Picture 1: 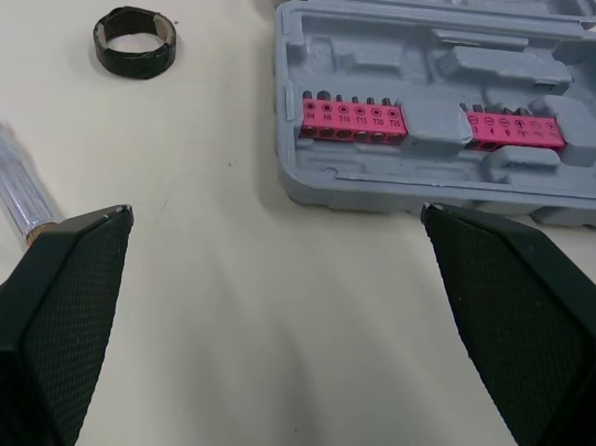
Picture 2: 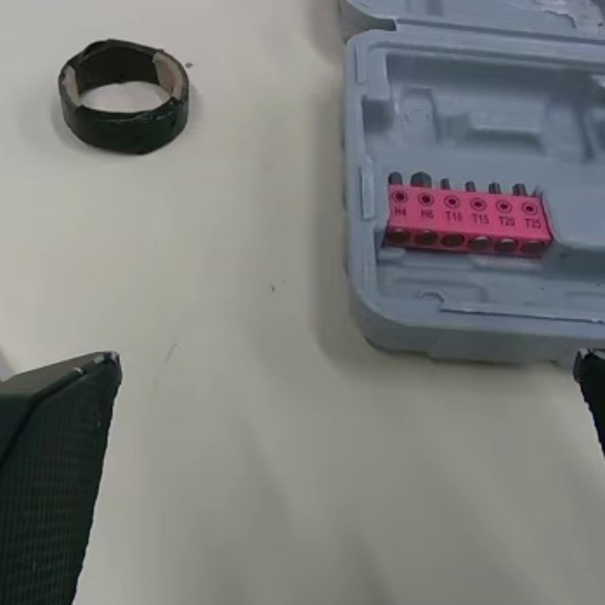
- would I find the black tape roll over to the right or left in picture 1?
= left
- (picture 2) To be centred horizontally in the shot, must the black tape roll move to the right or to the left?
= right
